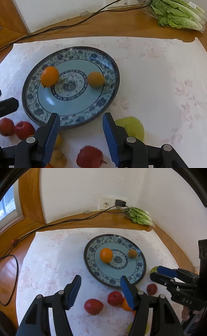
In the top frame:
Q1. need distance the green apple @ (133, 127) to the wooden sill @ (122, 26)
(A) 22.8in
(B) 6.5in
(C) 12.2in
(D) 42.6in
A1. (C) 12.2in

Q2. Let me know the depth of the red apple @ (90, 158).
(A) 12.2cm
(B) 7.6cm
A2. (A) 12.2cm

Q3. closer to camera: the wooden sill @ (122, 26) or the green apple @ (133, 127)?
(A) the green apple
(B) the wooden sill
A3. (A) the green apple

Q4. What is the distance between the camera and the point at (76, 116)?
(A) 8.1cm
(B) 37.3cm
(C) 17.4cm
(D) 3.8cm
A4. (C) 17.4cm

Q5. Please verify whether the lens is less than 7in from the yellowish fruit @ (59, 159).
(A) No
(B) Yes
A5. (B) Yes

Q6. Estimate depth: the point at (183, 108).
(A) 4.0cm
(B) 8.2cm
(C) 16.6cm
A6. (C) 16.6cm

